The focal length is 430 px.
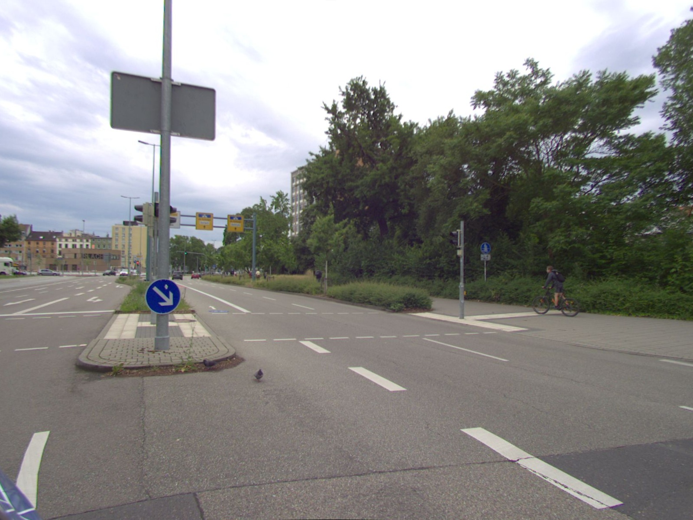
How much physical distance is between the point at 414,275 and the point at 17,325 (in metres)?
23.1

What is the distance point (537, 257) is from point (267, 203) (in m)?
60.8

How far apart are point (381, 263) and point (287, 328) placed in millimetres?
22653

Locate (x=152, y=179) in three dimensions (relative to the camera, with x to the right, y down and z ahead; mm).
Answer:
(-16917, -6818, 37177)

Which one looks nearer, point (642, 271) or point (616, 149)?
point (642, 271)

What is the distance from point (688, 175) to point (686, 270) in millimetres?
10218

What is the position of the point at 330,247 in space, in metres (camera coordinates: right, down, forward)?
(-1.00, -0.80, 27.53)

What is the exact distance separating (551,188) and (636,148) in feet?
16.1

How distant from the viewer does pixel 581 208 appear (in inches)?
758

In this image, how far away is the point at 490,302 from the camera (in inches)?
875

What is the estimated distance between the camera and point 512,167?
87.3 feet

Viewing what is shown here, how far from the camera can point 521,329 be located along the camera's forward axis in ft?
43.5

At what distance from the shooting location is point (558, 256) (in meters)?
22.1

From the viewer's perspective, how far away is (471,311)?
18524 mm

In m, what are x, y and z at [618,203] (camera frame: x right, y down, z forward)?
(12.88, -2.59, 20.85)

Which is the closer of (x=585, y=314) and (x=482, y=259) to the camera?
(x=585, y=314)

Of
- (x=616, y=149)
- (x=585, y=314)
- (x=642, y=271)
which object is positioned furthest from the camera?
(x=616, y=149)

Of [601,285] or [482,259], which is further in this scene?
[482,259]

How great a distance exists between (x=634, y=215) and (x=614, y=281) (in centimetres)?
270

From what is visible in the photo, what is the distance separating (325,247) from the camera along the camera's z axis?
1098 inches

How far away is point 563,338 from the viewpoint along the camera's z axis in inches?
456

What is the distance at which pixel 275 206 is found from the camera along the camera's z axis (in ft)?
252

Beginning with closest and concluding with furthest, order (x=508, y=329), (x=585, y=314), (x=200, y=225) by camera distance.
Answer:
1. (x=508, y=329)
2. (x=585, y=314)
3. (x=200, y=225)
